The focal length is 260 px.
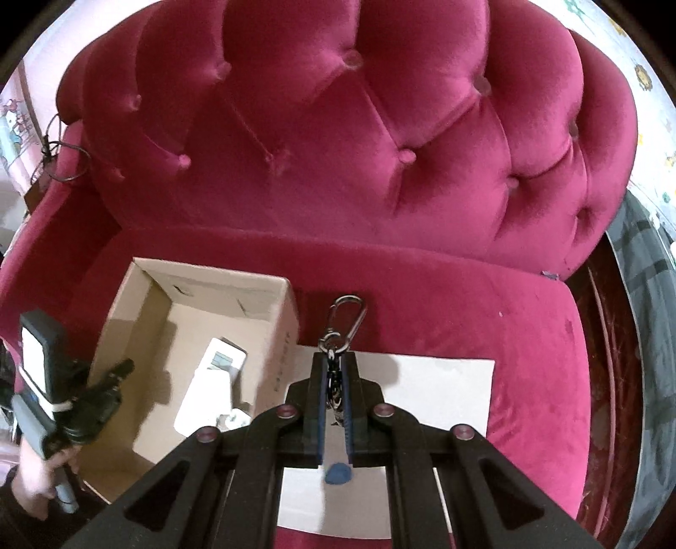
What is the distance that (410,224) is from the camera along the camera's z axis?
38.5cm

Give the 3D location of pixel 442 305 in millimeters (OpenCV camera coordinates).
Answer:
(160, 20, 357)

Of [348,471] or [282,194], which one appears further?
[282,194]

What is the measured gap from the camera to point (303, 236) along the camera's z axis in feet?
1.426

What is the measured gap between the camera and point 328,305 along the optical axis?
1.175 ft

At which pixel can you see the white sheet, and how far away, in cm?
(439, 380), 30.1 cm

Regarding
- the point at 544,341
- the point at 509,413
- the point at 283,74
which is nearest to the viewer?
the point at 283,74

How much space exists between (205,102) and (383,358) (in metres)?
0.442

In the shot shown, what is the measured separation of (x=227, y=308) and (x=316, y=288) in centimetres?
12.8

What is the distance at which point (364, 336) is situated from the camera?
0.335 metres

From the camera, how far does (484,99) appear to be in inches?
8.95

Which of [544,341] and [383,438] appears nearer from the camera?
[383,438]

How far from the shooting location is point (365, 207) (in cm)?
37.3

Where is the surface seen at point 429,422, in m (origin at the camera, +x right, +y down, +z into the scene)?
(0.121, 0.161, 0.278)

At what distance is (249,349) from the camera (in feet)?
1.065

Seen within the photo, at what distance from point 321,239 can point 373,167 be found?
154 millimetres

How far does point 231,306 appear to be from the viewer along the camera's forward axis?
0.318 meters

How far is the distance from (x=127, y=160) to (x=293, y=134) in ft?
1.145

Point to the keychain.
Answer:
[343,320]
